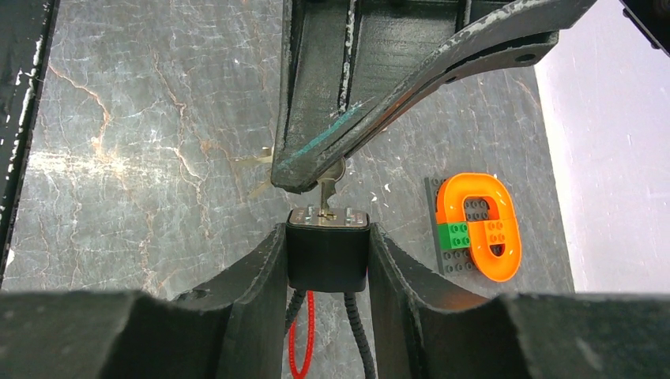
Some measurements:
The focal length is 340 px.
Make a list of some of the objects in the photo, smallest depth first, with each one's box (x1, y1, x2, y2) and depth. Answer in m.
- green toy brick: [437, 223, 470, 250], 0.416 m
- orange plastic ring: [436, 173, 522, 282], 0.453 m

